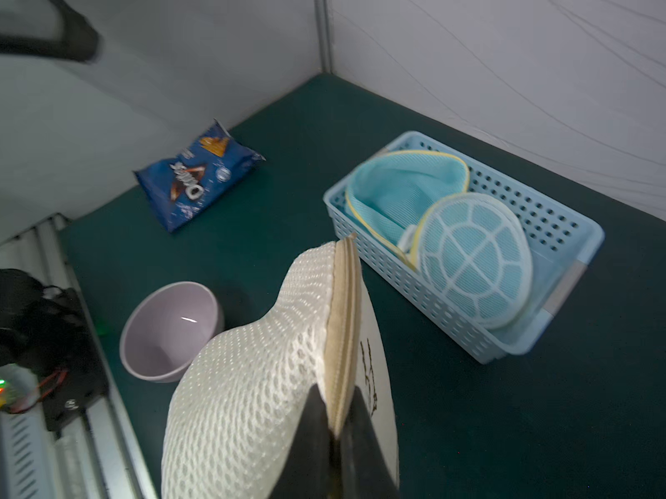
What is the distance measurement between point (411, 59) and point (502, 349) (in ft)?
2.011

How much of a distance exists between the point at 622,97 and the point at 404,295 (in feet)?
1.404

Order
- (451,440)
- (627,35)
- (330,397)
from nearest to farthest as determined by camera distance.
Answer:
(330,397) → (451,440) → (627,35)

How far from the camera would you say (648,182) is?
44.4cm

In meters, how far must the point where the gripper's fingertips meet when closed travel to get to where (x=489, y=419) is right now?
0.316

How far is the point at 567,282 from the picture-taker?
0.306 m

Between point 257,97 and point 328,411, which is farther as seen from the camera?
point 257,97

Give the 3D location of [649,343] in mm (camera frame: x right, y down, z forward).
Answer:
(392, 109, 353)

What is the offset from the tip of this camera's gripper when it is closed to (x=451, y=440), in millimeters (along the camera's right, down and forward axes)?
(131, 148, 219)

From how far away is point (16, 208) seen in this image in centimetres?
53.0

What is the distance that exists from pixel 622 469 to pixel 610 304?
7.37 inches

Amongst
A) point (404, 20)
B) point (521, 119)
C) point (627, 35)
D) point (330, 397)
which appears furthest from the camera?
point (404, 20)

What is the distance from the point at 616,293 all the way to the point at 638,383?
114 millimetres

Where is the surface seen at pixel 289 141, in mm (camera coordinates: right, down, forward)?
(-101, -240, 657)

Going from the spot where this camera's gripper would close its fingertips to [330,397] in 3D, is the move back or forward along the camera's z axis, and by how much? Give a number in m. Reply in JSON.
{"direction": "back", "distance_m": 0.024}

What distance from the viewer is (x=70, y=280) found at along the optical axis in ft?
1.579

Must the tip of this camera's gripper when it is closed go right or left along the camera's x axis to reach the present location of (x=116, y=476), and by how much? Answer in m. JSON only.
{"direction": "left", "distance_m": 0.247}

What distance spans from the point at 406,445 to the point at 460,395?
0.084 m

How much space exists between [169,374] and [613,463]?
1.593 feet

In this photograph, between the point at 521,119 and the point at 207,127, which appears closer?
the point at 521,119

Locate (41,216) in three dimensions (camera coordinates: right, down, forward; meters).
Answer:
(-0.592, -0.063, 0.561)

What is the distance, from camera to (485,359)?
0.343 m

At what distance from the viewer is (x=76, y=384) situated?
37.5cm

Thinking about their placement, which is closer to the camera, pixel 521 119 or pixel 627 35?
pixel 627 35

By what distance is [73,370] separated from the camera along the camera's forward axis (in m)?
0.384

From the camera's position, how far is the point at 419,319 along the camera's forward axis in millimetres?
395

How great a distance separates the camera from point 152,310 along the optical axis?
383mm
